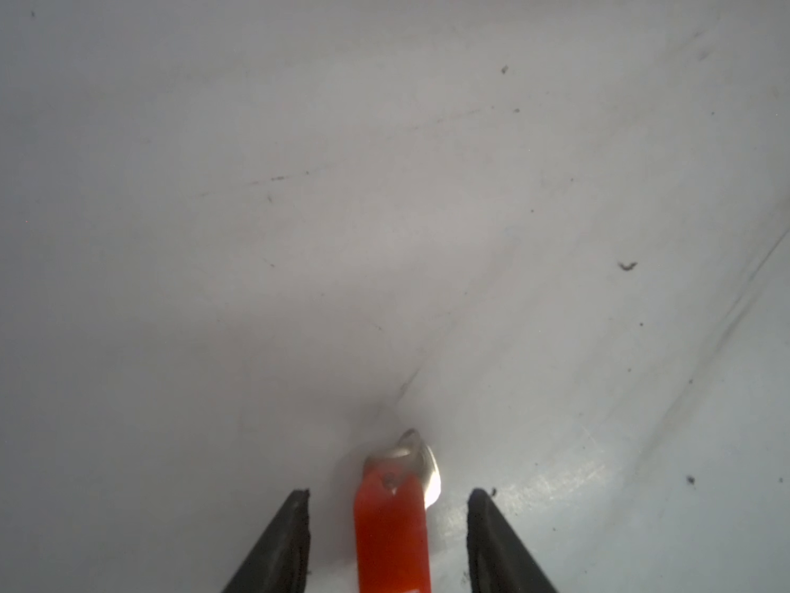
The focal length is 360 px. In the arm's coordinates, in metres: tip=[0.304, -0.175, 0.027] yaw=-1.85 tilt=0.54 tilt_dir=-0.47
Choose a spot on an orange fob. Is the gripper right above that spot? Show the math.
Orange fob: at (391, 550)
Going straight down, the gripper lands at: (380, 490)
Gap right in the picture ~ 0.003 m
Gap up in the picture ~ -0.016 m
Picture right, in the arm's axes = (cos(yaw), sin(yaw)) = (cos(-1.85), sin(-1.85)) = (-0.276, -0.961)
Picture up, in the arm's axes = (-sin(yaw), cos(yaw)) = (0.961, -0.276)
Move = gap right * picture right + gap up * picture up = 0.003 * (-0.276, -0.961) + (-0.016) * (0.961, -0.276) = (-0.016, 0.002) m
Goal = tip + move = (0.304, -0.175) + (-0.016, 0.002) = (0.288, -0.173) m
Length of the move = sqrt((-0.016)**2 + 0.002**2) = 0.016 m
Lined up (within 0.02 m)? 0.016 < 0.02, so yes
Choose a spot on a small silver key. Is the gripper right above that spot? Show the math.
Small silver key: at (414, 468)
Going straight down, the gripper lands at: (380, 490)
Gap right in the picture ~ 0.011 m
Gap up in the picture ~ 0.004 m
Picture right, in the arm's axes = (cos(yaw), sin(yaw)) = (cos(-1.85), sin(-1.85)) = (-0.276, -0.961)
Picture up, in the arm's axes = (-sin(yaw), cos(yaw)) = (0.961, -0.276)
Move = gap right * picture right + gap up * picture up = 0.011 * (-0.276, -0.961) + 0.004 * (0.961, -0.276) = (0.001, -0.012) m
Goal = tip + move = (0.304, -0.175) + (0.001, -0.012) = (0.305, -0.187) m
Length of the move = sqrt(0.001**2 + (-0.012)**2) = 0.012 m
Lined up (within 0.02 m)? 0.012 < 0.02, so yes
